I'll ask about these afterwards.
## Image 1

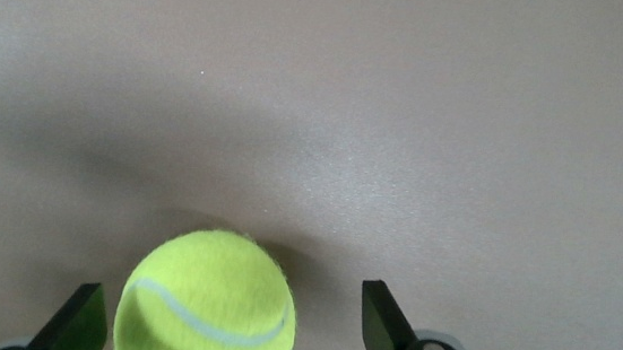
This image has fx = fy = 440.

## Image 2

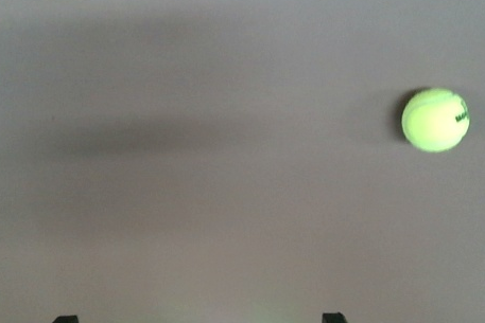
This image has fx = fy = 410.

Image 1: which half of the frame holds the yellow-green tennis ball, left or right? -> left
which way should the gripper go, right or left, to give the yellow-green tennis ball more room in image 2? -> left
